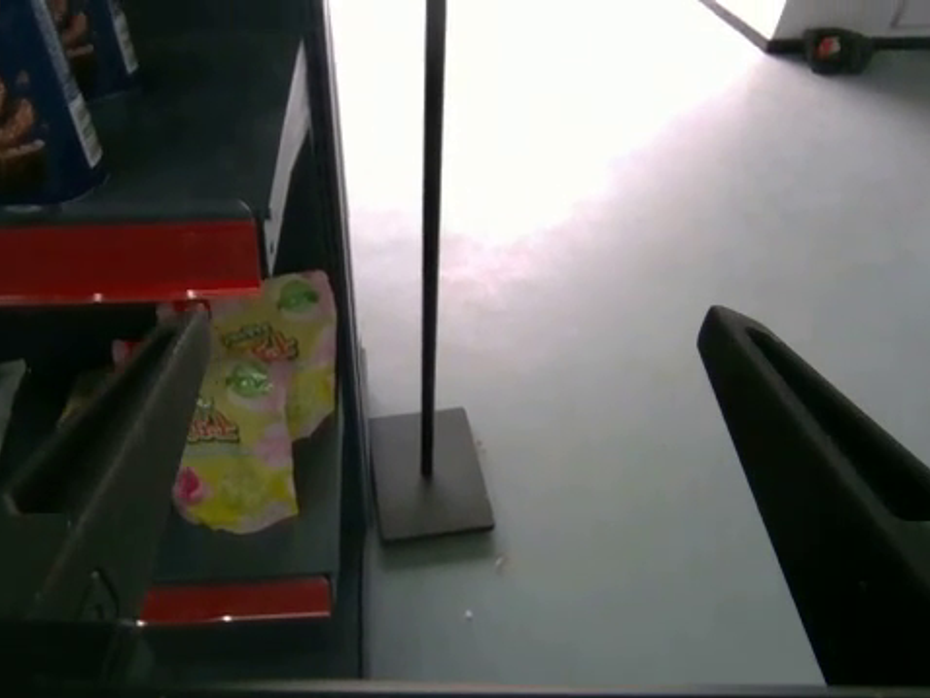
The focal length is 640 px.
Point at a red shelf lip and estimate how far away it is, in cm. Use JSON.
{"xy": [65, 263], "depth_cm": 33.0}
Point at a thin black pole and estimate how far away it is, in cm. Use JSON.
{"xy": [432, 88], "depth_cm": 75.1}
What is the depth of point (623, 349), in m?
1.617
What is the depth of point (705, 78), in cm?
261.2
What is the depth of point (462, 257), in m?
1.838
